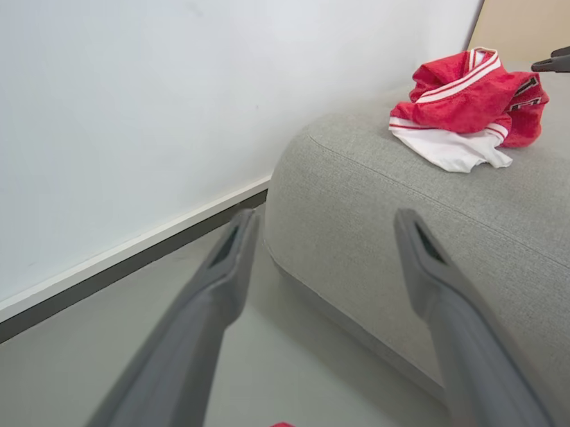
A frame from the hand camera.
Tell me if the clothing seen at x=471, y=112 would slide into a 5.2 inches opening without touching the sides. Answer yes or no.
no
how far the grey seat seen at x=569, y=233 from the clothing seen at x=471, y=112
It's about 0.174 metres.
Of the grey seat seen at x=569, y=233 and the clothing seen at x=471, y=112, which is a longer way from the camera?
The clothing is the farther one.
